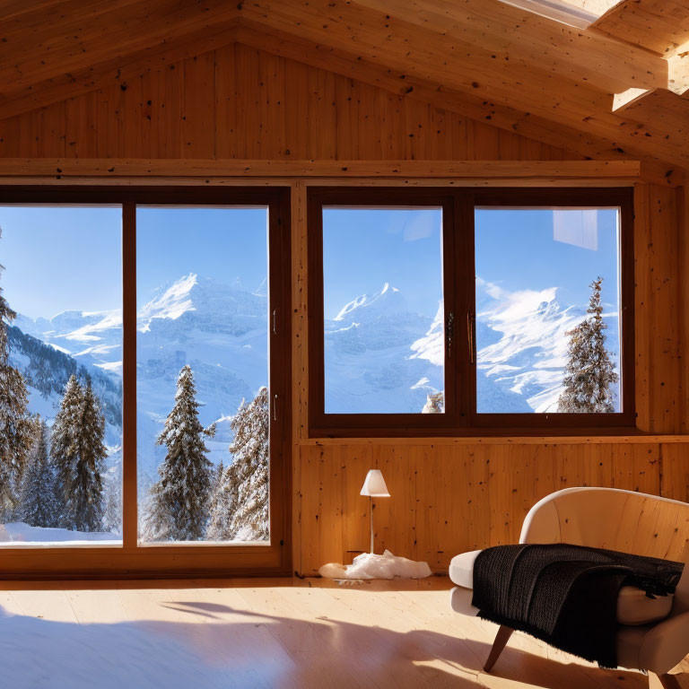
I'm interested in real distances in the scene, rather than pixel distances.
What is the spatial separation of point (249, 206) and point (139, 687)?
2617 mm

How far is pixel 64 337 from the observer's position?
13.6ft

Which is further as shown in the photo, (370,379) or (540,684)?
(370,379)

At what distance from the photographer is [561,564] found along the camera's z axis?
8.16 feet

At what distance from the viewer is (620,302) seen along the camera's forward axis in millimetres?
4270

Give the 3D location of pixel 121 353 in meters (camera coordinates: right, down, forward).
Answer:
(-1.28, 0.05, 4.19)

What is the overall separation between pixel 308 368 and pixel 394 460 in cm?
72

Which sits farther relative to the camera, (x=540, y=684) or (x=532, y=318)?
(x=532, y=318)

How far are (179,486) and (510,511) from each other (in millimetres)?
1881

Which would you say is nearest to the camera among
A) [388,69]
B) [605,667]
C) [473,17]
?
[605,667]

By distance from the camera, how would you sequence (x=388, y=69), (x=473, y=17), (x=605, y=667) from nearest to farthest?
(x=605, y=667) < (x=473, y=17) < (x=388, y=69)

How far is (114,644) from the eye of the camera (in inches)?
118

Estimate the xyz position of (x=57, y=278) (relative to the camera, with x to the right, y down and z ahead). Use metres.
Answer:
(-1.66, -0.38, 4.22)

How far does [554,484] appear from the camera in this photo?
416cm

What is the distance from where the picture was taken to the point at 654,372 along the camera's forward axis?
167 inches

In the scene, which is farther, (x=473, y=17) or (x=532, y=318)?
(x=532, y=318)

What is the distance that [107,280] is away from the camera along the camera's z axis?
4.22 m

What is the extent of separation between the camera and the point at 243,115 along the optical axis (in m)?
4.16

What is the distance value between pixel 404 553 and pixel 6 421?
93.5 inches

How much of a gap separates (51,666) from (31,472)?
5.13 ft

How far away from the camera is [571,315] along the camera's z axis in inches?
169

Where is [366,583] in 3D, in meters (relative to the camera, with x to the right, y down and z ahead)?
(0.12, 1.29, 3.94)

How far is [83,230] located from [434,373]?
220 centimetres
